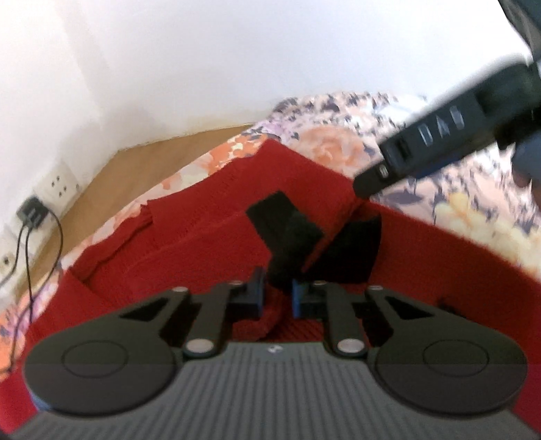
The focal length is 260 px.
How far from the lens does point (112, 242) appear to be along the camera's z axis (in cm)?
27.2

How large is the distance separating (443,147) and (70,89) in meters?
0.629

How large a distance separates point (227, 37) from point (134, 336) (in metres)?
0.419

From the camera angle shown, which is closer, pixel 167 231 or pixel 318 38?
pixel 167 231

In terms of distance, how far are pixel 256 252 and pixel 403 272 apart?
0.113m

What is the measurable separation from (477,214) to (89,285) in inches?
16.41

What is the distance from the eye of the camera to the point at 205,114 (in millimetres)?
448

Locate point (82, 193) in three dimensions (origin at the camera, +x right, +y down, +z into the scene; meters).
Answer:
(-0.396, -0.050, 0.438)

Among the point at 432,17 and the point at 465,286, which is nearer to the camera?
the point at 465,286

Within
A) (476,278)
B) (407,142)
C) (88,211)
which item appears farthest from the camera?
(88,211)

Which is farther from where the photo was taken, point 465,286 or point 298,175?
point 298,175

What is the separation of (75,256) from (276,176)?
28.6cm

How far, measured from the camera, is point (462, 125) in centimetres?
7.0

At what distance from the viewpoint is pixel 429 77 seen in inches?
12.14

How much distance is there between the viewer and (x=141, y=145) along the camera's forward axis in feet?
1.703

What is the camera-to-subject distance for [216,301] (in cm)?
8.6

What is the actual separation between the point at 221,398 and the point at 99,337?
0.133 feet

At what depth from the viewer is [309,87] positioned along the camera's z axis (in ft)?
1.224

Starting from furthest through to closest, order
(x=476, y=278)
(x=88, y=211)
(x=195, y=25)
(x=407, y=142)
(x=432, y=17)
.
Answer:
1. (x=88, y=211)
2. (x=195, y=25)
3. (x=432, y=17)
4. (x=476, y=278)
5. (x=407, y=142)

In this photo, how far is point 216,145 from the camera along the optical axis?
16.73 inches

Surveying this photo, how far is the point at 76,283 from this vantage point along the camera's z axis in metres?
0.230

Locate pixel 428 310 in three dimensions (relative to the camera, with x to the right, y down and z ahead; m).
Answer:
(0.053, 0.031, 0.072)

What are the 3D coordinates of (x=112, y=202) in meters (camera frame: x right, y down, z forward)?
(-0.268, -0.026, 0.379)
